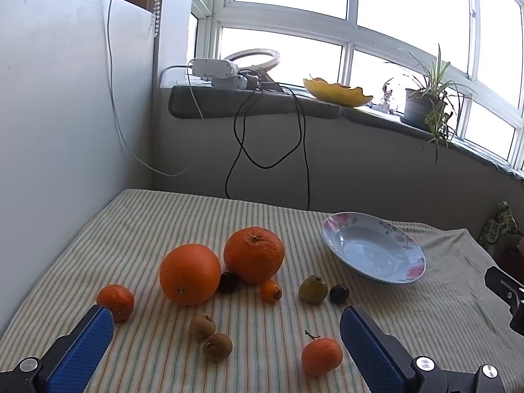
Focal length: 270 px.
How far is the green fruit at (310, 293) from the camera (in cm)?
31.5
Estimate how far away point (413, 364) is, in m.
0.060
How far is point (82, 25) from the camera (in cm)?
26.8
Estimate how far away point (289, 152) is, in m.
0.647
